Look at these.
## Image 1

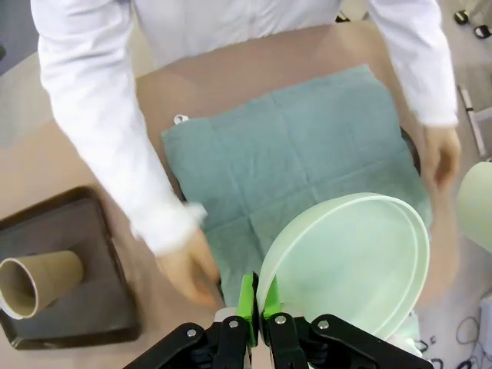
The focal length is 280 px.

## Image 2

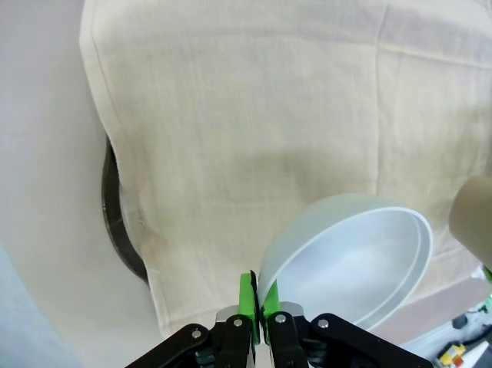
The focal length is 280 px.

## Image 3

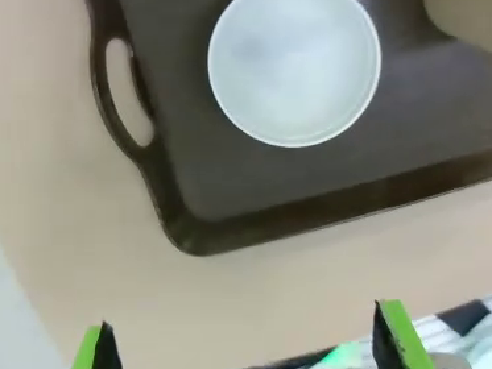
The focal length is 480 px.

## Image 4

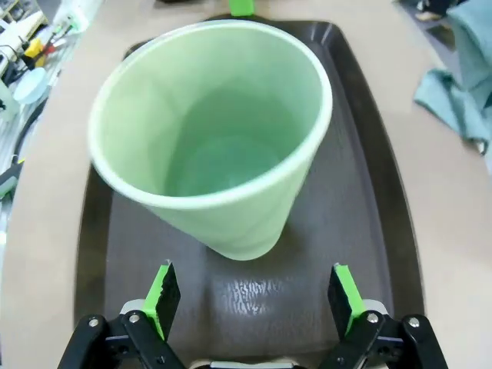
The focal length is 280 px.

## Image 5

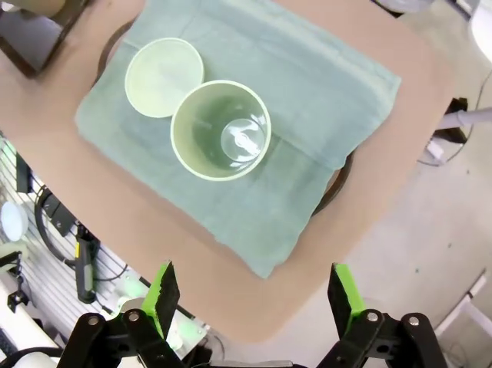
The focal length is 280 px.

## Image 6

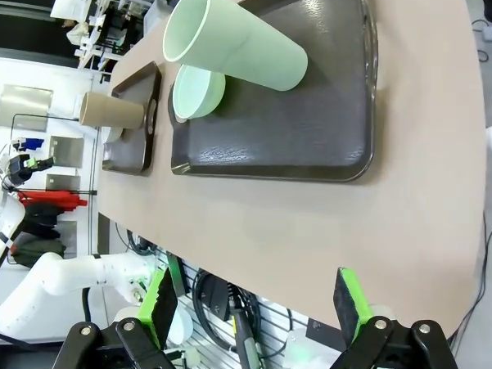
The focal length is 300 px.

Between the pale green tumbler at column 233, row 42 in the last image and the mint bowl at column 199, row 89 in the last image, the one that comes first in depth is the pale green tumbler.
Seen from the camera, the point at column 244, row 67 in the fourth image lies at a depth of 12.3 cm.
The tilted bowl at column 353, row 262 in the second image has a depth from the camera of 16.6 cm.
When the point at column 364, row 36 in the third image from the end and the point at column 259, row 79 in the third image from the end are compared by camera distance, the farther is the point at column 364, row 36 in the third image from the end.
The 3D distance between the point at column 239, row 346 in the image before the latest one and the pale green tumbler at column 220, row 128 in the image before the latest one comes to 144.3 cm.
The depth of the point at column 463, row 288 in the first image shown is 122.3 cm.
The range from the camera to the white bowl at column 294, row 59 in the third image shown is 33.9 cm.
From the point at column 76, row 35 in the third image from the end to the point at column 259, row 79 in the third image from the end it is 87.8 cm.
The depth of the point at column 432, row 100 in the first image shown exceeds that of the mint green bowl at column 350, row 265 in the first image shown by 15.4 cm.
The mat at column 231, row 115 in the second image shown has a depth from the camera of 18.3 cm.
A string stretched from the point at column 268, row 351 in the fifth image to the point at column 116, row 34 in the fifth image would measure 160.4 cm.
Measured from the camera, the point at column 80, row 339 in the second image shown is 23.4 cm away.
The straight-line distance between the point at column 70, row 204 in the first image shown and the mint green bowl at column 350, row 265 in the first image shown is 43.5 cm.
